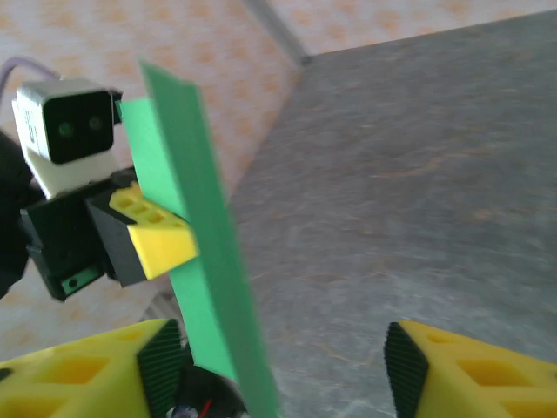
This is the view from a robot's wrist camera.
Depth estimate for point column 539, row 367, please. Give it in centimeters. About 6.6 centimetres
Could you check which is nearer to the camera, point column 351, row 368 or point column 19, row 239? Point column 19, row 239
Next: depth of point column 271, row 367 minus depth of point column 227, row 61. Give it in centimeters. About -30.9 centimetres
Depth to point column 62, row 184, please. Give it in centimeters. About 21.9 centimetres
